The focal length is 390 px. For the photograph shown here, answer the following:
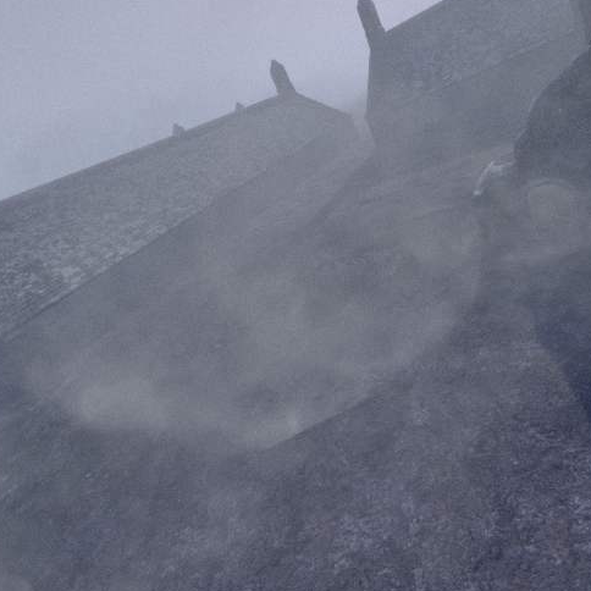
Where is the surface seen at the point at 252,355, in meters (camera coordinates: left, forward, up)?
(1.35, 12.68, -1.87)

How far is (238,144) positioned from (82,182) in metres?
14.7

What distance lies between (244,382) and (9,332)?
14928 millimetres

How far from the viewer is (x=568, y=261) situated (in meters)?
9.29

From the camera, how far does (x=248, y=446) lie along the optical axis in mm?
9173

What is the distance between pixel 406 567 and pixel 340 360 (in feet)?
16.8

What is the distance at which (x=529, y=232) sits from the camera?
1123cm

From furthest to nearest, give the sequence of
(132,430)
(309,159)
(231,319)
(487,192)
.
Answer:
(309,159), (231,319), (132,430), (487,192)

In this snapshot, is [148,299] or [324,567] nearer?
[324,567]

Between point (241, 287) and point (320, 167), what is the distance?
27090 millimetres

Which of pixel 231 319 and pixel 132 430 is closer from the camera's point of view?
pixel 132 430

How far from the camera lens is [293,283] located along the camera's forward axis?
53.5 ft

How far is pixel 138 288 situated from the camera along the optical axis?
82.5ft

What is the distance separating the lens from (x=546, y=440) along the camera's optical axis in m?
6.04

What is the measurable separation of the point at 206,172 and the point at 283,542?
30681 millimetres

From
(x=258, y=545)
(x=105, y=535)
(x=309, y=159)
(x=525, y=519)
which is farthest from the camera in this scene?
(x=309, y=159)

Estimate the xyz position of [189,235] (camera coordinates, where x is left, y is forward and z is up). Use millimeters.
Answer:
(7584, 28410, 4469)

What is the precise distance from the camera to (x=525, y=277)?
9551 millimetres

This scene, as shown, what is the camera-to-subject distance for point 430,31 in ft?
105

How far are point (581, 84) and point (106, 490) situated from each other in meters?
15.3

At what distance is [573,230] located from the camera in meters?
10.3

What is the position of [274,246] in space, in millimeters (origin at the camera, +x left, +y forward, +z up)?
(1210, 22725, 2957)

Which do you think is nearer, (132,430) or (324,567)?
(324,567)
